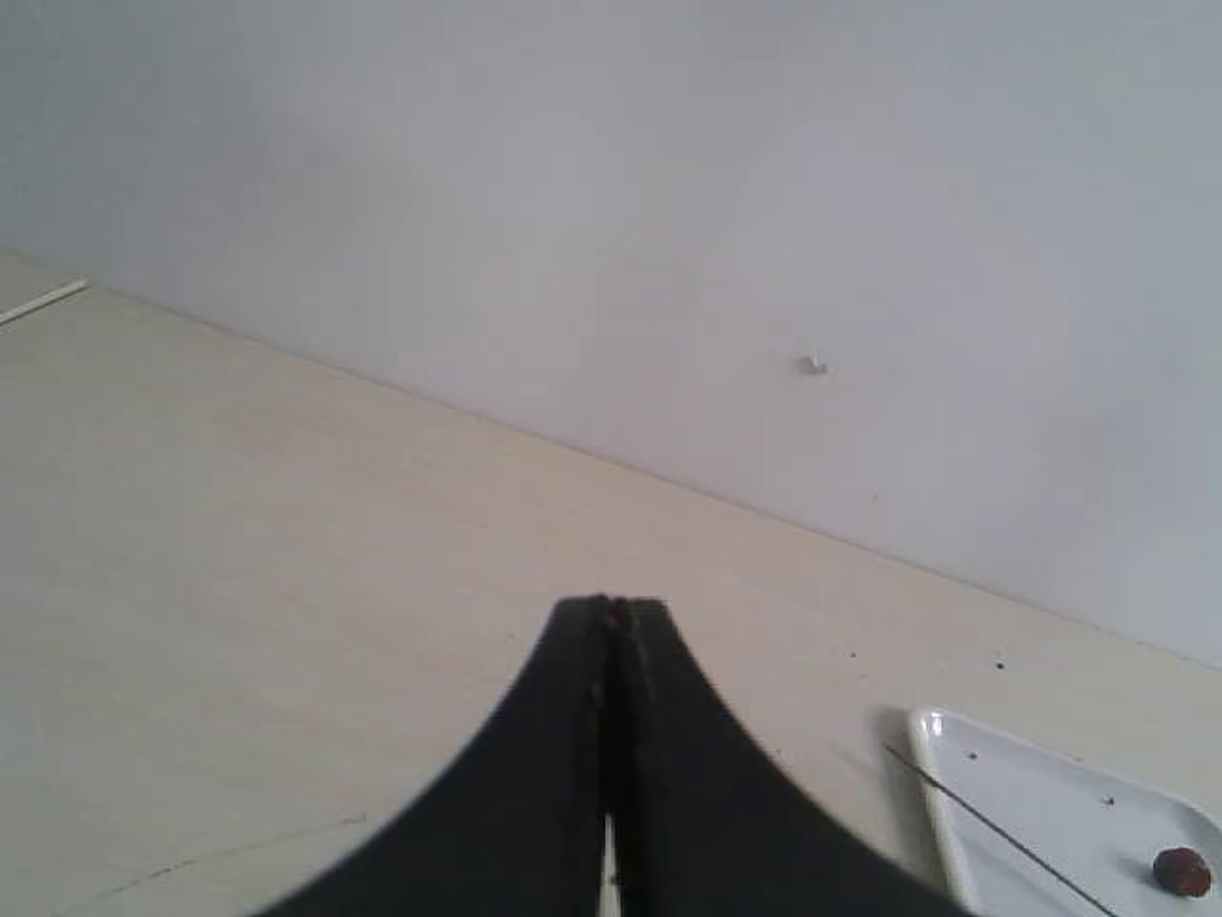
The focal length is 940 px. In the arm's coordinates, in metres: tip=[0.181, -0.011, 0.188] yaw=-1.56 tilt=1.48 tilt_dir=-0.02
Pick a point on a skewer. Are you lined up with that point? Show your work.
Skewer: at (993, 826)
Going straight down, the gripper lands: below the picture
Error right in the picture ≈ 0.282 m
Error up in the picture ≈ 0.245 m
Picture right, in the arm's axes = (cos(yaw), sin(yaw)) = (cos(-1.56), sin(-1.56)) = (0.011, -1.000)
Picture up, in the arm's axes = (-sin(yaw), cos(yaw)) = (1.000, 0.011)
Move = error right × picture right + error up × picture up = 0.282 × (0.011, -1.000) + 0.245 × (1.000, 0.011) = (0.248, -0.279) m
Target = tip + move = (0.181, -0.011) + (0.248, -0.279) = (0.429, -0.290) m
Length of the move = √(0.248² + (-0.279)²) = 0.373 m
Lined up (within 0.02 m)? 0.373 ≥ 0.02, so no
